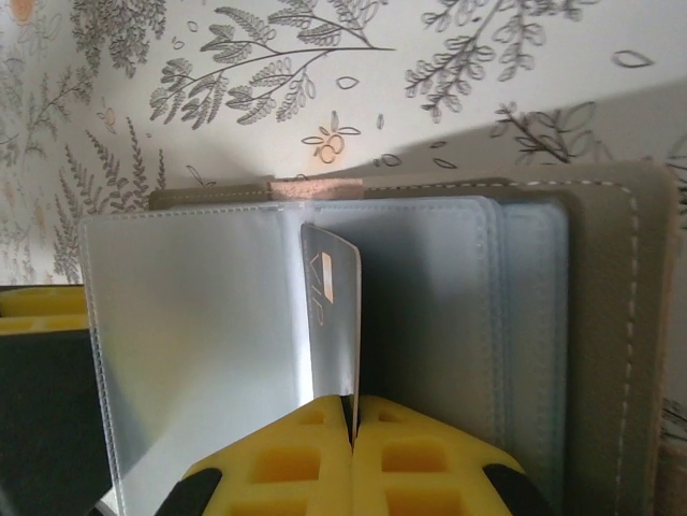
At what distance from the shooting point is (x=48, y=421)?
0.101 m

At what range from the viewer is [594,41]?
7.3 centimetres

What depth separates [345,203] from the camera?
0.352ft

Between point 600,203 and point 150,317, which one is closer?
point 600,203

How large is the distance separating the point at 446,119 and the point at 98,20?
171 millimetres

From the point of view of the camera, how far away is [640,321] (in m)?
0.071

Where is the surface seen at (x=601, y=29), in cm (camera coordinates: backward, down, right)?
(-7.2, -4.0, 4.5)

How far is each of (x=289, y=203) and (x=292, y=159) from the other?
1.3cm

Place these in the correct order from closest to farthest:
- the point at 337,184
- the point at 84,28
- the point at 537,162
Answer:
the point at 537,162 → the point at 337,184 → the point at 84,28

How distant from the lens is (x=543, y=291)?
0.074m

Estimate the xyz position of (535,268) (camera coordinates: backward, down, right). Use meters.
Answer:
(-0.074, 0.002, 0.033)

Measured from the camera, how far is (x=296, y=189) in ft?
0.404

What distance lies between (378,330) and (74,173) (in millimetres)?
205

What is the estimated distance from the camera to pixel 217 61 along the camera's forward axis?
13.6cm

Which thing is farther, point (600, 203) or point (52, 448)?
point (52, 448)

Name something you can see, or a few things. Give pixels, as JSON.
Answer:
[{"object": "light card", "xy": [334, 312]}]

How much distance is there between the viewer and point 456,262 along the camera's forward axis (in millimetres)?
81

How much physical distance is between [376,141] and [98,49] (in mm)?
155
